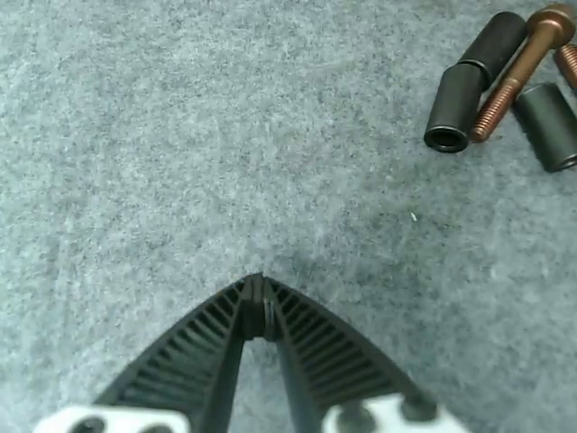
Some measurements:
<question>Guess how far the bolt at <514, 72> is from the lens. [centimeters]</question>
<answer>17.9 cm.</answer>
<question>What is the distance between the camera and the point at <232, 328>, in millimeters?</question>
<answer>Somewhere near 104 mm.</answer>
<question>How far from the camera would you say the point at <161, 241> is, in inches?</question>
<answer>It's 6.7 in away.</answer>
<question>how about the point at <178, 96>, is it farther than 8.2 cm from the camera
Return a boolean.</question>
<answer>True</answer>
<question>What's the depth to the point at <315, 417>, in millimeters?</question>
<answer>Around 79 mm.</answer>
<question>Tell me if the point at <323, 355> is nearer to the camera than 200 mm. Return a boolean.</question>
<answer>True</answer>
